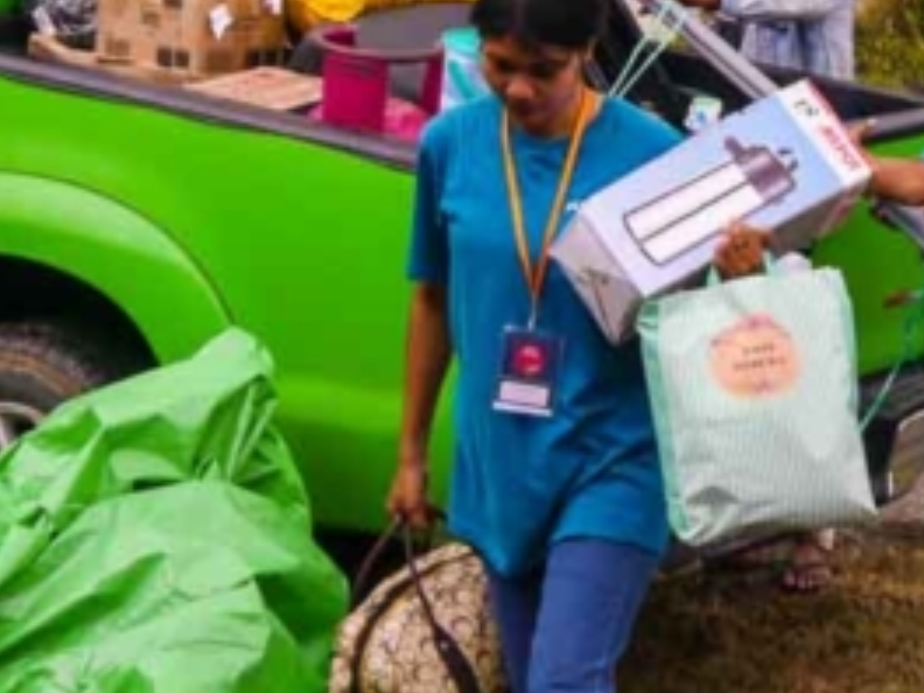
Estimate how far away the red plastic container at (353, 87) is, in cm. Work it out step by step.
Edges: (352, 26), (351, 131)
True span ≈ 20.0 cm
Span in the image = sqrt((352 - 351)^2 + (131 - 26)^2) = 105 px
Focal length ≈ 3090 px
Distance from the camera = focal length * true span / span in the image = 3090 * 20.0 / 105 = 588.6 cm
